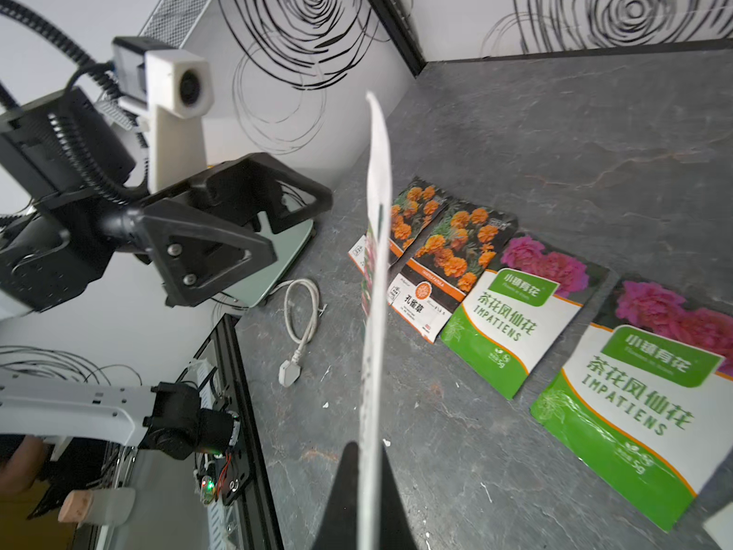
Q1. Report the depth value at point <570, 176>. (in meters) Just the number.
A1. 0.363

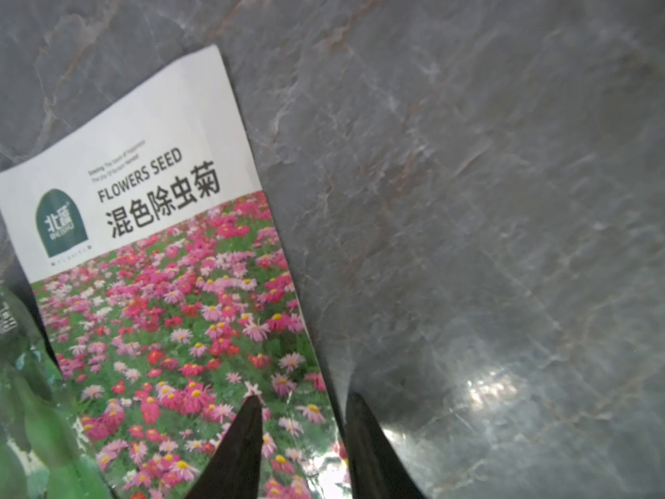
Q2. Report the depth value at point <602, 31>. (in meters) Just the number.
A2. 0.074

